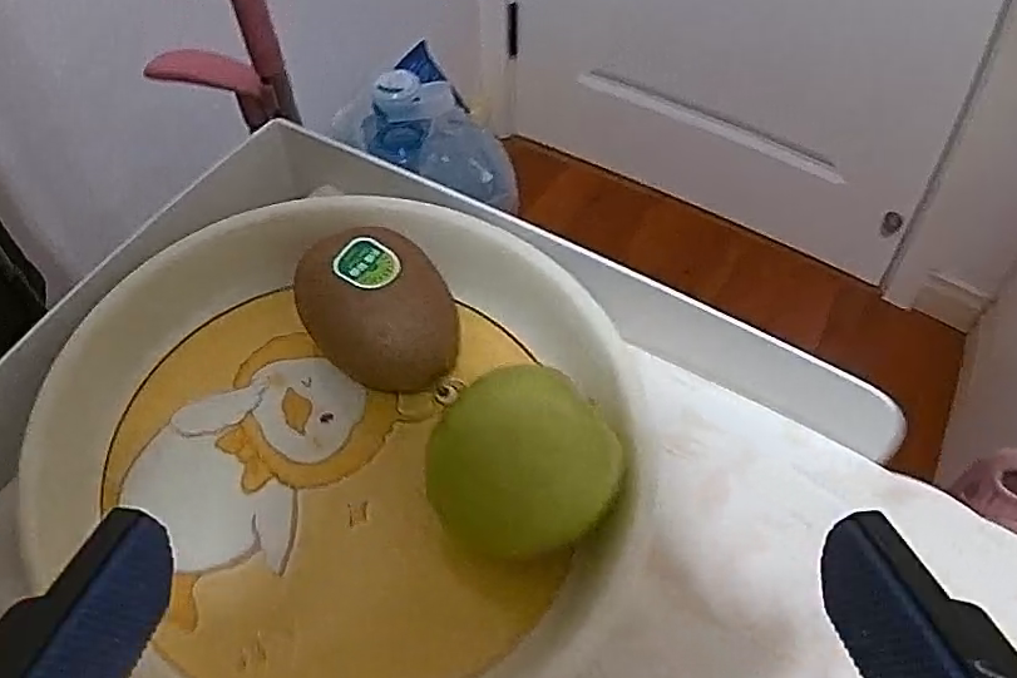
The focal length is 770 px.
The green apple appears at a camera distance of 20 centimeters.
To grasp the green apple, the gripper must open about 6 centimeters.
The estimated depth of the plate from the camera is 24 centimeters.
